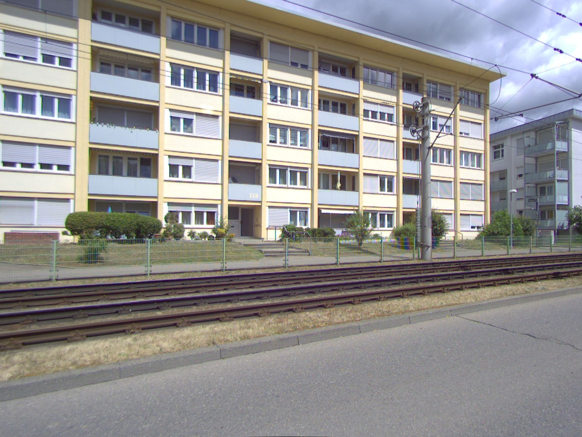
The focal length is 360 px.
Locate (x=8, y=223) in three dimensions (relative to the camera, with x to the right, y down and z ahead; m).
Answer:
(-13.82, 0.25, 17.57)

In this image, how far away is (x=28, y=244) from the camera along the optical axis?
1518 cm

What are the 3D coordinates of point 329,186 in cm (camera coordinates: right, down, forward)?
(280, -230, 2645)

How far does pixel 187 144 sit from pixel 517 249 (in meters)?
21.4

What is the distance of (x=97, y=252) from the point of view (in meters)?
14.4

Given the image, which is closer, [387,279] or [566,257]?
[387,279]

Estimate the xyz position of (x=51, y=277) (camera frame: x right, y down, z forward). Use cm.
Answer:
(-669, 157, 1002)

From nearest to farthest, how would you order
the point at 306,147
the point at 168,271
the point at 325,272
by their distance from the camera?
the point at 168,271
the point at 325,272
the point at 306,147

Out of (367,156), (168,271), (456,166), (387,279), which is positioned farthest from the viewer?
(456,166)

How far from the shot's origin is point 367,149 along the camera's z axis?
27.0 m

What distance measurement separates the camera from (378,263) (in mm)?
14411

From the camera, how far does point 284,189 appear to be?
2387 cm

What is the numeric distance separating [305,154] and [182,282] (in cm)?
1600

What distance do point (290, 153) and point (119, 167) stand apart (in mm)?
10501

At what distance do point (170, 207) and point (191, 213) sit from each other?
1.28 metres

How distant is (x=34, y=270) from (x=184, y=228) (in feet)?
33.4

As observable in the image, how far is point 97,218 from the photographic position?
17.0 meters

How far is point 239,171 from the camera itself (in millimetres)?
23522

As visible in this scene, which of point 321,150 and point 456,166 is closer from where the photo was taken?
point 321,150

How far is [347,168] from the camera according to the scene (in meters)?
26.0

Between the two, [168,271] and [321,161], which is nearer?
[168,271]

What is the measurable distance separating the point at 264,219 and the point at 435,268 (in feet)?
39.4

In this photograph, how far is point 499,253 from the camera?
20.8 meters
